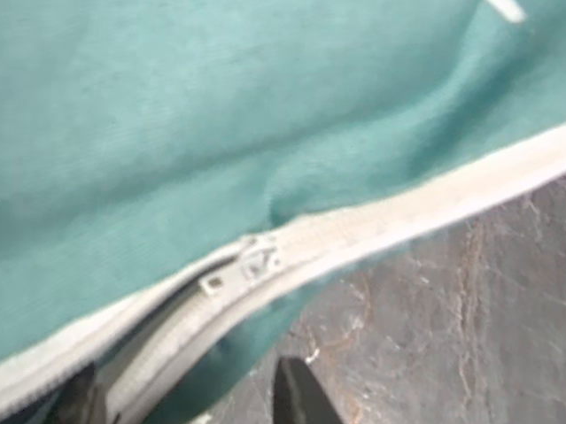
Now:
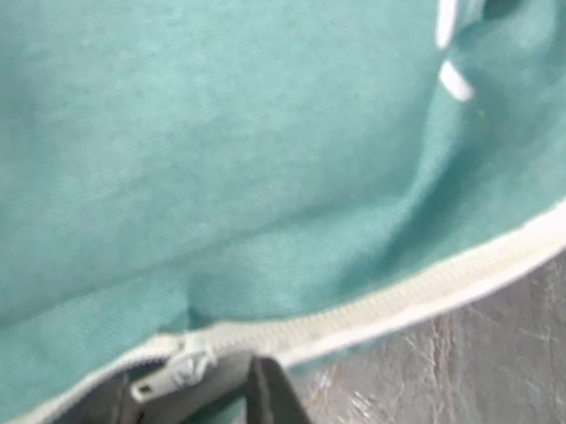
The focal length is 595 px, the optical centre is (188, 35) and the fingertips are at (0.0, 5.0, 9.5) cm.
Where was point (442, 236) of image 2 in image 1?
[497, 128]
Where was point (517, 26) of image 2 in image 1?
out of view
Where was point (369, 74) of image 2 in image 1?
out of view
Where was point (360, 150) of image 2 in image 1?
[426, 52]
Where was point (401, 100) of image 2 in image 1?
[462, 12]
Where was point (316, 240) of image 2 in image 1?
[386, 131]
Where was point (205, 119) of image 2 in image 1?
[304, 4]
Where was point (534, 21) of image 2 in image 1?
out of view
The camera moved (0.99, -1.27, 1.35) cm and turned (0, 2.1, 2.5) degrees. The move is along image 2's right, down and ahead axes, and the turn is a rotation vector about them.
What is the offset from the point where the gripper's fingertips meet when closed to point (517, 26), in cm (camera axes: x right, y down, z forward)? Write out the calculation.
Match in image 1: out of view, so can't triangulate
Estimated depth ~ 10.2 cm
Right of the camera = (x - centre x) * depth / focal length = (517 - 188) * 10.2 / 595 = 5.6 cm
Down from the camera = (y - centre y) * depth / focal length = (26 - 35) * 10.2 / 595 = -0.2 cm
Offset = (right, down, depth) - fingertips = (5.6, -0.2, 10.2) - (0.0, 5.0, 9.5) = (5.6, -5.2, 0.7) cm
Would closing now pinch that exact spot? no
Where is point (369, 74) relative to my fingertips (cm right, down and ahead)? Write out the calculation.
Match in image 1: out of view, so can't triangulate
Estimated depth ~ 8.7 cm
Right of the camera = (x - centre x) * depth / focal length = (369 - 188) * 8.7 / 595 = 2.6 cm
Down from the camera = (y - centre y) * depth / focal length = (74 - 35) * 8.7 / 595 = 0.6 cm
Offset = (right, down, depth) - fingertips = (2.6, 0.6, 8.7) - (0.0, 5.0, 9.5) = (2.6, -4.4, -0.8) cm
Would closing now pinch that exact spot? no
